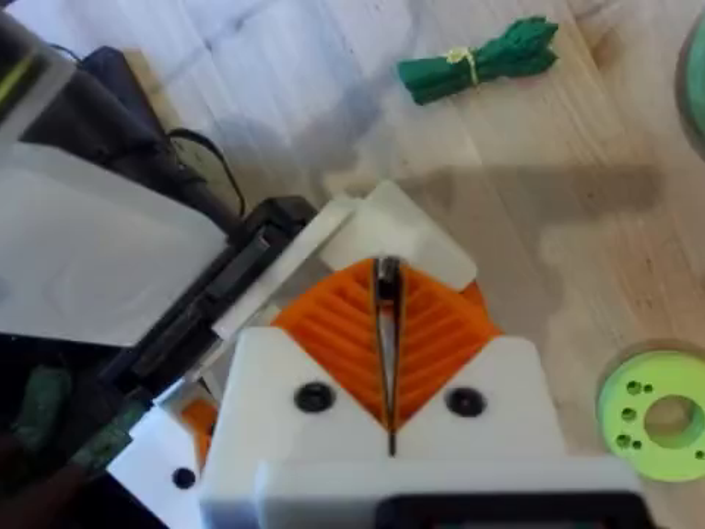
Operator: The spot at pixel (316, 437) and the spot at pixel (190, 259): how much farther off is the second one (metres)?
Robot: 0.074
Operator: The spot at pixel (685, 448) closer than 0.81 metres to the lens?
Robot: yes
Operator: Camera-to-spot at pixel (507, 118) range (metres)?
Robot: 0.356
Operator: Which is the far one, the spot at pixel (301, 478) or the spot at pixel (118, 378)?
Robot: spot at pixel (118, 378)
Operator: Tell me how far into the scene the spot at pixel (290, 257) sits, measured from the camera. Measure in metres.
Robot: 0.201
